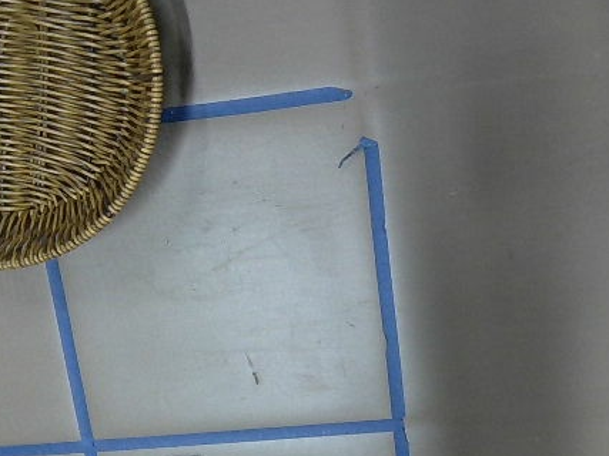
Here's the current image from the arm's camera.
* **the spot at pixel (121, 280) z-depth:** 0.485 metres
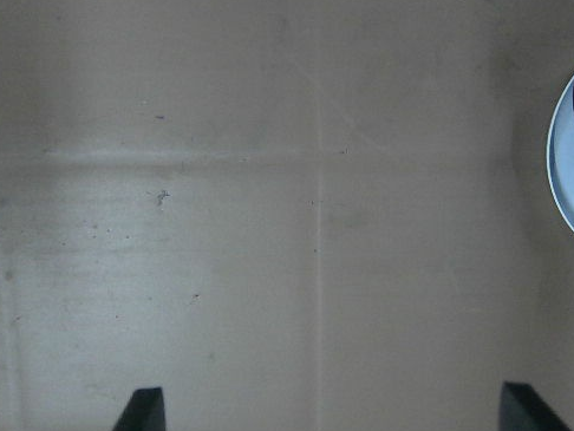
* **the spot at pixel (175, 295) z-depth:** 0.436 metres
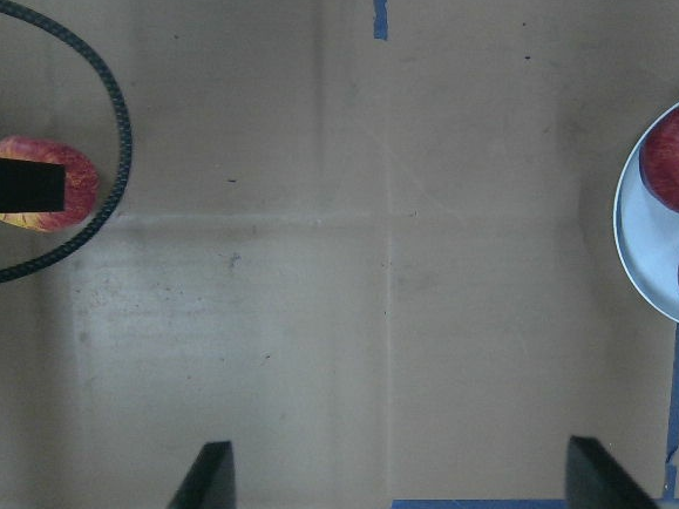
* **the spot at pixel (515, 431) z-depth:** 0.438 metres
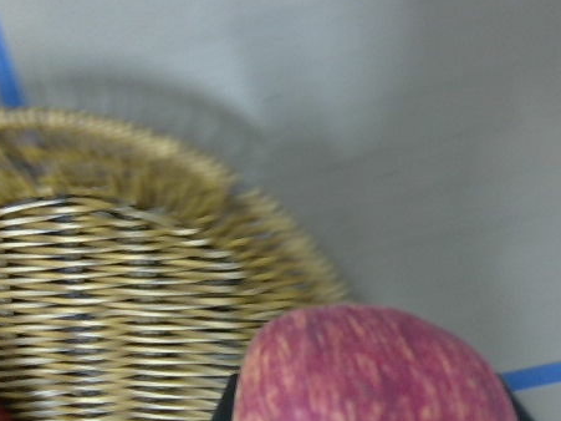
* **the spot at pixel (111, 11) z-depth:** 0.235 metres
